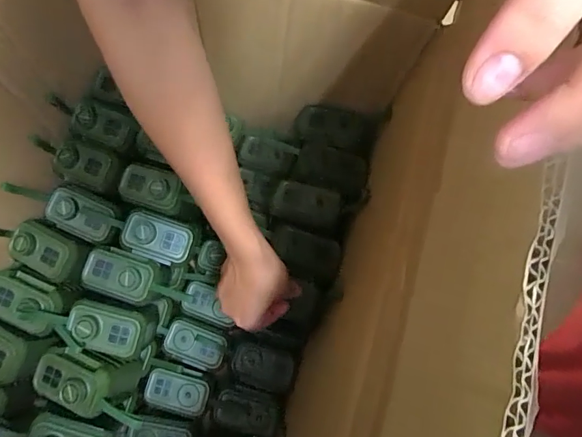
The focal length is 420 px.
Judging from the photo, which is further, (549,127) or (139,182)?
(139,182)

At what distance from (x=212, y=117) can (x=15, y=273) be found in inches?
13.16

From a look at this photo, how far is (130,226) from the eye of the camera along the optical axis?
47.7 cm

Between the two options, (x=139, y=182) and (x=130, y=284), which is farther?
(x=139, y=182)

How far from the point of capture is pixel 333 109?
543 mm

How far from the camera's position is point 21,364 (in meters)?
0.438

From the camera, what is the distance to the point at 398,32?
41.6 cm

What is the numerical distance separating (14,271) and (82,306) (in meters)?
0.096

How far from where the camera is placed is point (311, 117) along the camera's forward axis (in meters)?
0.549

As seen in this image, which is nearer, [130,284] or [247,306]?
[247,306]

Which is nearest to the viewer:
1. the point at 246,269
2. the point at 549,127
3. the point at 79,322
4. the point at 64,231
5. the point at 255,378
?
the point at 549,127

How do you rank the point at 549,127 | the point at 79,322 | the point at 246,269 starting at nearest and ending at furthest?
the point at 549,127 → the point at 246,269 → the point at 79,322

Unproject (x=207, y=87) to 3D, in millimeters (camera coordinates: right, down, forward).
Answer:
(-60, -94, 293)

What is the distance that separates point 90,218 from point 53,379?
7.25 inches

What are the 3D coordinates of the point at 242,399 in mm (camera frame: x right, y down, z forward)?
(-63, 230, 528)

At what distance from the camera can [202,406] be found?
52.3 centimetres

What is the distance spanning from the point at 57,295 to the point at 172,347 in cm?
16.1

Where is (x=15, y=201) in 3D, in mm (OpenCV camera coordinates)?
(-331, -20, 473)

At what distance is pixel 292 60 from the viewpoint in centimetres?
49.6

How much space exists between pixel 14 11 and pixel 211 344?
16.98 inches

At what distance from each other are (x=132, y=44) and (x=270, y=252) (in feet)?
0.674

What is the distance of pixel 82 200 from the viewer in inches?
18.96

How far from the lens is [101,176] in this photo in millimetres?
504
